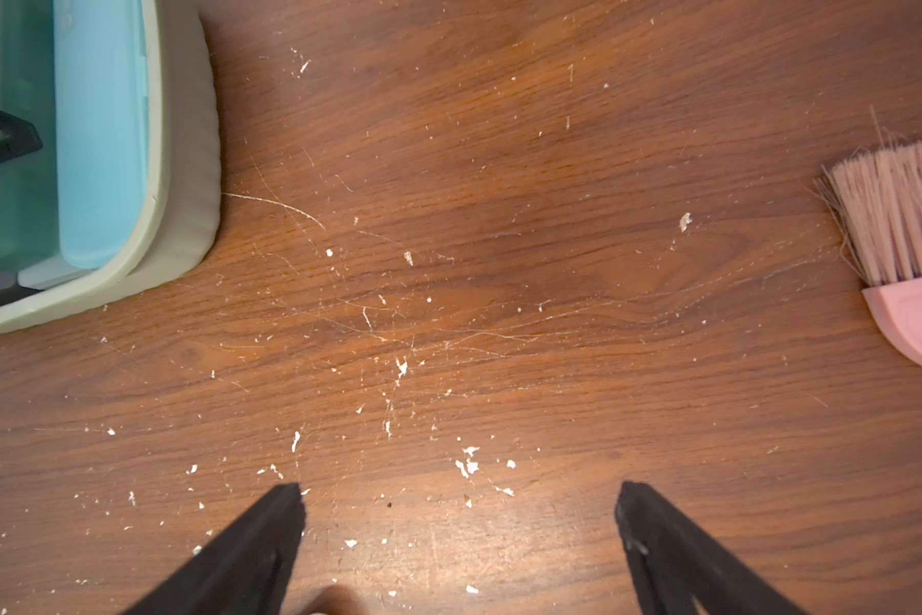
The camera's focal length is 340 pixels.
(1) How long is a straight line from the fingertips to the light blue case at pixel (100, 49)? Reply in plain English.
Solution: From the end effector fingertips to the light blue case at pixel (100, 49) it is 35.0 cm.
